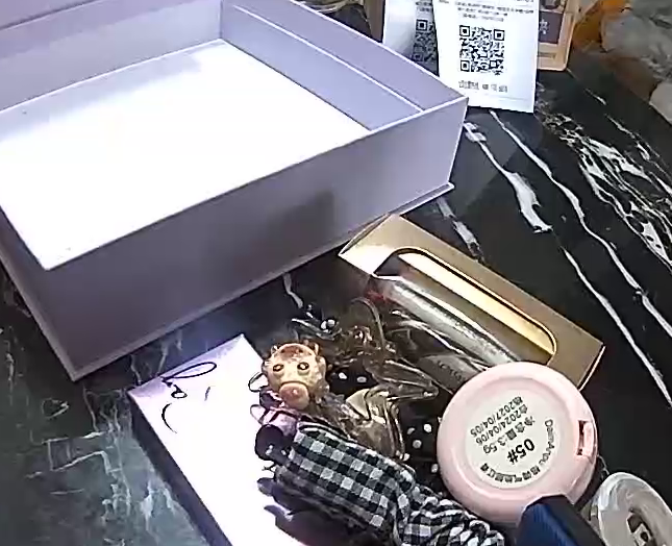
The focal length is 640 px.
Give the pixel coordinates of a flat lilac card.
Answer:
(220,492)

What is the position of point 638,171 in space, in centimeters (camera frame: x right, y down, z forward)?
(20.7, -7.0, 39.7)

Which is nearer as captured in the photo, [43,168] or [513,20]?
[43,168]

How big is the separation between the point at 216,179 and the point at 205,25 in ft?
0.56

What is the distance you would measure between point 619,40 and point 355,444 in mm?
2037

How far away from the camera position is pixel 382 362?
20.9 centimetres

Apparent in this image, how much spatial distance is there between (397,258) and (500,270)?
0.09 meters

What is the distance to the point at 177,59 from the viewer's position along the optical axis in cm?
41.6

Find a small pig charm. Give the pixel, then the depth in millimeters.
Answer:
(290, 374), 192 millimeters

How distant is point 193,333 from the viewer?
0.26m

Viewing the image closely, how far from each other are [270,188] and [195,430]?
0.320 ft

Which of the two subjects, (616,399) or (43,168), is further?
(43,168)

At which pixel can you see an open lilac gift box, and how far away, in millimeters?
(334, 190), 275 millimeters

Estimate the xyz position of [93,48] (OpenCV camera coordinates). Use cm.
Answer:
(-15.4, -14.9, 37.8)

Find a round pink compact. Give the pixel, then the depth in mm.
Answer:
(517, 445), 177 mm

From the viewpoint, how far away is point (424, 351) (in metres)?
0.23

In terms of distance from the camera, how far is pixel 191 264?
24.0cm

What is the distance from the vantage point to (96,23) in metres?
0.37

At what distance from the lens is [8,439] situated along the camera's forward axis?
209 mm

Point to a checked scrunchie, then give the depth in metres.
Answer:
(387, 518), 0.170 metres

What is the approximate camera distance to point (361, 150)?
273mm

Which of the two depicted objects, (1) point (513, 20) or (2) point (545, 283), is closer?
(2) point (545, 283)

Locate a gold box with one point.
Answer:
(553, 330)
